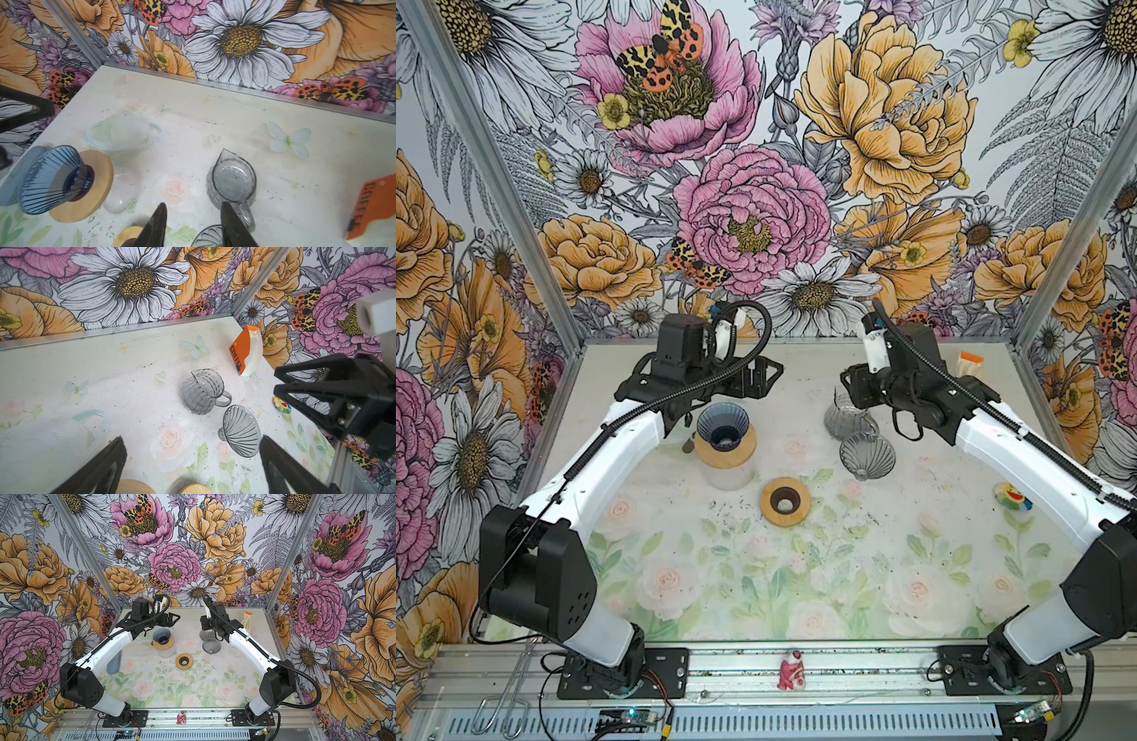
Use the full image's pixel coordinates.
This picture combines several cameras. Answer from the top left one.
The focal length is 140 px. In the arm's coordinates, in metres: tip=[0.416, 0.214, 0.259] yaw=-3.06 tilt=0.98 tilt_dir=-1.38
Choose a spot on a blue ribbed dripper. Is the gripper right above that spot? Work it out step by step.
Blue ribbed dripper: at (51, 177)
Going straight down, the gripper lands at: (210, 211)
Offset right in the picture ≈ -0.268 m
Offset up in the picture ≈ 0.051 m
Picture right, in the arm's axes = (cos(yaw), sin(yaw)) = (cos(-3.06), sin(-3.06)) = (-0.997, -0.082)
Picture up, in the arm's axes = (-sin(yaw), cos(yaw)) = (0.082, -0.997)
Move = offset right · picture right + offset up · picture up = -0.268 · (-0.997, -0.082) + 0.051 · (0.082, -0.997) = (0.271, -0.029) m
Target = tip + move = (0.416, 0.214) + (0.271, -0.029) = (0.687, 0.185) m
Distance to move = √(0.271² + (-0.029)²) = 0.273 m
Lined up (within 0.02 m)? 0.273 ≥ 0.02, so no
